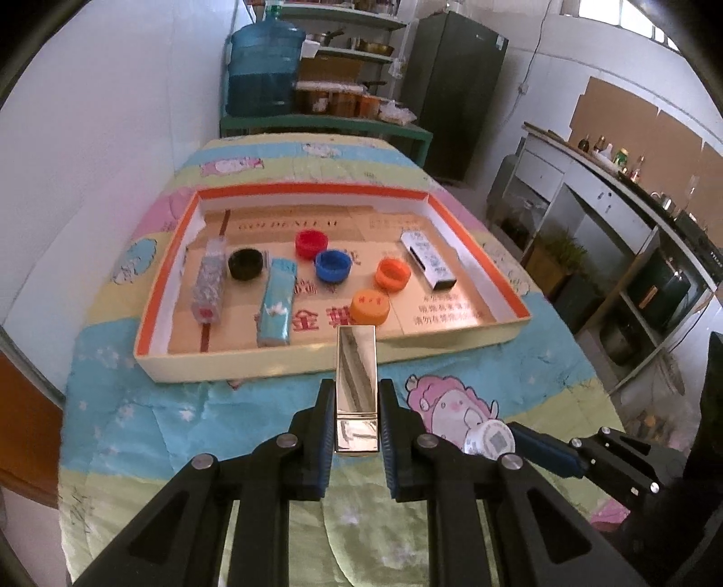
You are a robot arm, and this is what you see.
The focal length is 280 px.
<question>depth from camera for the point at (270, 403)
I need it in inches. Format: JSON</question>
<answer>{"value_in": 6.2}</answer>
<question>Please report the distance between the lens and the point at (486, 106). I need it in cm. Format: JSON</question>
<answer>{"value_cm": 155.1}</answer>
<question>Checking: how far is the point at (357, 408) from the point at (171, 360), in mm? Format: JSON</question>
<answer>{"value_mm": 107}</answer>
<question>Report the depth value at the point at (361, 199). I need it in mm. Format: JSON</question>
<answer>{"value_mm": 329}</answer>
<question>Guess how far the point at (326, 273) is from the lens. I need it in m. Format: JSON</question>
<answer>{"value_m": 0.222}</answer>
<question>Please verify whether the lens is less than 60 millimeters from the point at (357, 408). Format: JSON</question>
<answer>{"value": false}</answer>
